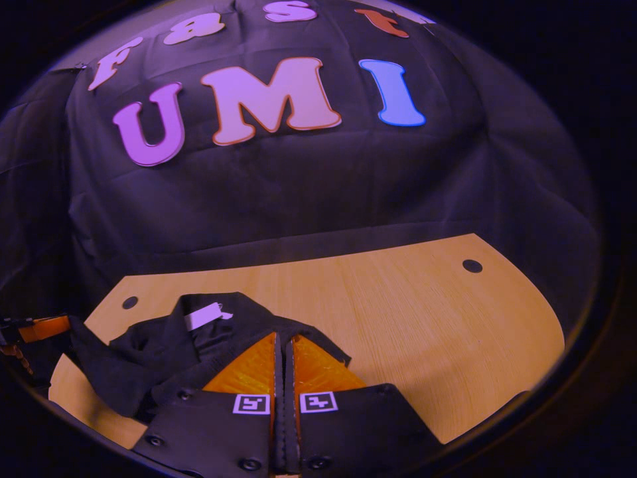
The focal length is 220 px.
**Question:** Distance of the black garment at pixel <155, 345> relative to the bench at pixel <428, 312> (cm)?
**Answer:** about 49.1 centimetres

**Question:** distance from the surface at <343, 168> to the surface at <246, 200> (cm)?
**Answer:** about 31.1 centimetres

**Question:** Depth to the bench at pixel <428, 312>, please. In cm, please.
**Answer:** about 32.5 centimetres

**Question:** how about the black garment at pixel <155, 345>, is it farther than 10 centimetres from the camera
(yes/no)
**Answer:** yes

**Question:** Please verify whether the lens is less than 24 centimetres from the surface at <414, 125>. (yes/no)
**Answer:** no

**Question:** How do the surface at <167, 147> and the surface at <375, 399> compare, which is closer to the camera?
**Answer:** the surface at <375, 399>

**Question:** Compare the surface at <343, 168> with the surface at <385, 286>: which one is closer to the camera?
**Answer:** the surface at <385, 286>

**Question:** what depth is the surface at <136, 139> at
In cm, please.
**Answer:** about 45.8 centimetres

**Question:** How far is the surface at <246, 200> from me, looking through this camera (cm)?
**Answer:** about 63.3 centimetres

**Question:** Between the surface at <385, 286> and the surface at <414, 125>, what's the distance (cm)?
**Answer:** about 56.0 centimetres

